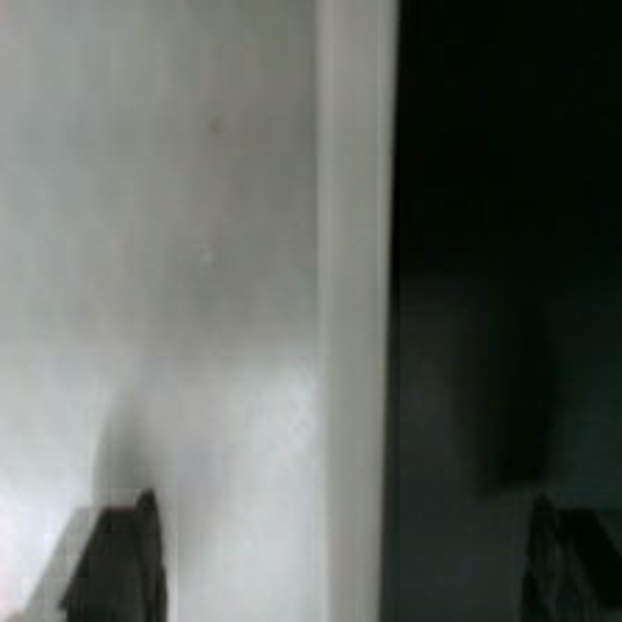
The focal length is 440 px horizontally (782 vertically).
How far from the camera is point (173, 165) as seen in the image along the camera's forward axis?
7.7 cm

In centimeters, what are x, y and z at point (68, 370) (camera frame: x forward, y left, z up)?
(8.5, 4.7, -0.7)

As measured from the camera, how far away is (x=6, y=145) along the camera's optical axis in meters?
0.075

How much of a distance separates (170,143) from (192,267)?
1.3 centimetres

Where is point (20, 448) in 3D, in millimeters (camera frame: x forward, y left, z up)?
(87, 59, -16)

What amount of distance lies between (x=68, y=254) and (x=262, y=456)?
0.042m

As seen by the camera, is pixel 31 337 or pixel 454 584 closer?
pixel 31 337

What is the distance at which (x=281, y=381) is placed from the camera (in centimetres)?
8.7

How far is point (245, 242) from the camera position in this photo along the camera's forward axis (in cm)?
8.1

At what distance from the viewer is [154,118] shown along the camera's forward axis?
0.246 ft

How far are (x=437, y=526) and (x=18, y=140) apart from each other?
9.2 centimetres

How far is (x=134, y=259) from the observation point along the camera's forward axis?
80 mm

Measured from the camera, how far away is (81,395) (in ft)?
0.281

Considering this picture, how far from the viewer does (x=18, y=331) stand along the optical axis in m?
0.082

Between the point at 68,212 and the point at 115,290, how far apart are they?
1.1 centimetres

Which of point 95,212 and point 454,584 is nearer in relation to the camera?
point 95,212

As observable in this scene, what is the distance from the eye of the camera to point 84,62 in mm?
72

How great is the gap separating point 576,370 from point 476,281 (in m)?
0.026

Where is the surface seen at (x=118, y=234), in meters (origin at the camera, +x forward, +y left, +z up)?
(0.079, 0.035, 0.007)

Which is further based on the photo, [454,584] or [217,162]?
[454,584]
